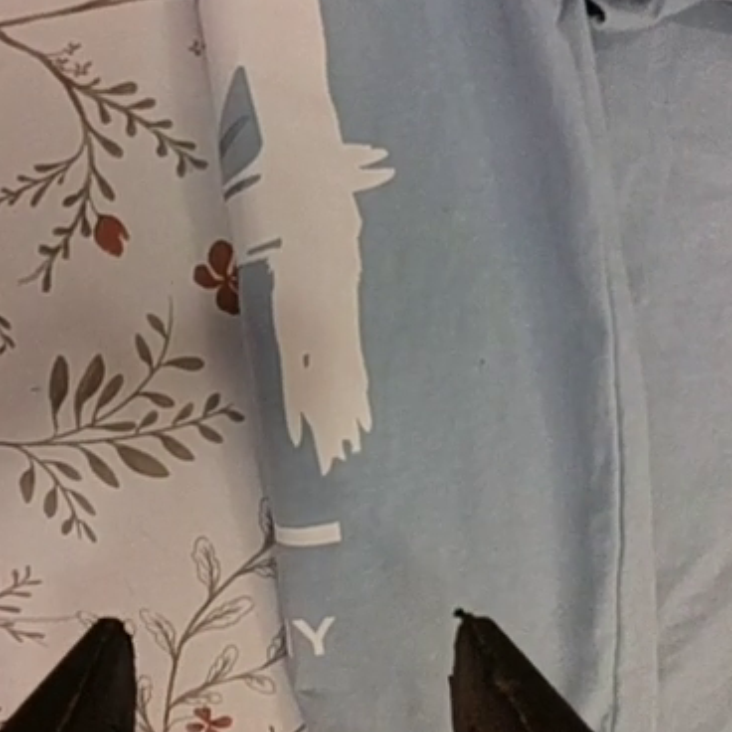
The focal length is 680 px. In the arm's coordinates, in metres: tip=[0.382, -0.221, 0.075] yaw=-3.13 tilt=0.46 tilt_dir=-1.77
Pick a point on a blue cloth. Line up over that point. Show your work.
Blue cloth: at (587, 301)
Where the gripper would land: (267, 521)
Offset right in the image ≈ 0.087 m
Offset up in the image ≈ 0.054 m
Image right, in the arm's axes = (cos(yaw), sin(yaw)) = (cos(-3.13), sin(-3.13)) = (-1.000, -0.012)
Image up, in the arm's axes = (-sin(yaw), cos(yaw)) = (0.012, -1.000)
Move = offset right · image right + offset up · image up = 0.087 · (-1.000, -0.012) + 0.054 · (0.012, -1.000) = (-0.086, -0.055) m
Goal = tip + move = (0.382, -0.221) + (-0.086, -0.055) = (0.296, -0.276) m
Distance to move = √((-0.086)² + (-0.055)²) = 0.102 m
Lined up before the move (within 0.02 m)? 0.102 ≥ 0.02, so no
